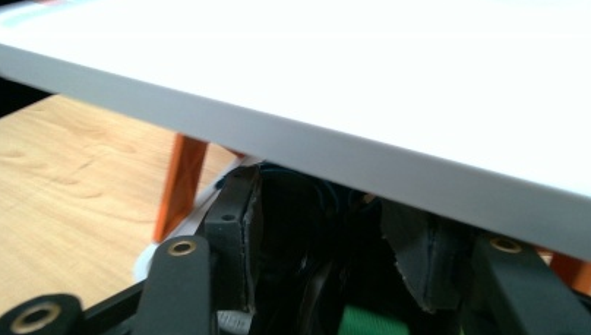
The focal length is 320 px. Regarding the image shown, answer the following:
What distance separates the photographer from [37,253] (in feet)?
0.779

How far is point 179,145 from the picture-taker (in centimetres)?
21.8

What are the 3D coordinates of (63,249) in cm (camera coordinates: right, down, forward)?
(-17.6, 6.2, 24.1)

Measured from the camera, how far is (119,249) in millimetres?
241

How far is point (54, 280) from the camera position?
22.2 centimetres

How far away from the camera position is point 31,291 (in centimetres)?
21.5

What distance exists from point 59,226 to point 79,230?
0.019m

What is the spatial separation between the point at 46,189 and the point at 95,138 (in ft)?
0.256

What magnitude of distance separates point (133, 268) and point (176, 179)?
0.073m

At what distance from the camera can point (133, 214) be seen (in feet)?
0.876

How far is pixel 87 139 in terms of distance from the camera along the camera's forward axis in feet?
1.126

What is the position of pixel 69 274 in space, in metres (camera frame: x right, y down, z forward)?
(-0.161, 0.076, 0.225)

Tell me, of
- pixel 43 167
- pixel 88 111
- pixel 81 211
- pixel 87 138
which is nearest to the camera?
pixel 81 211

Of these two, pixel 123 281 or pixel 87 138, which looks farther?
pixel 87 138

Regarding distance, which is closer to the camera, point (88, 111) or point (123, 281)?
point (123, 281)

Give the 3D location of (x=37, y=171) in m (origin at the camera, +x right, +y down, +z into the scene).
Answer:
(-0.248, 0.004, 0.304)

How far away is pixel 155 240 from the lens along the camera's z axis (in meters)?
0.230

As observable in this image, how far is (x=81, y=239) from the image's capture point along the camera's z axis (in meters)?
0.248

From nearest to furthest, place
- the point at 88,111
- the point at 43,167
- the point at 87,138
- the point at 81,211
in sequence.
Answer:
the point at 81,211 < the point at 43,167 < the point at 87,138 < the point at 88,111

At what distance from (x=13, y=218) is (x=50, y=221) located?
0.104 feet

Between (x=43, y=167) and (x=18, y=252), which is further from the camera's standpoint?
(x=43, y=167)

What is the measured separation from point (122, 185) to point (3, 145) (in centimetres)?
15.9

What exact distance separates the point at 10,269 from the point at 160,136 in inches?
6.76
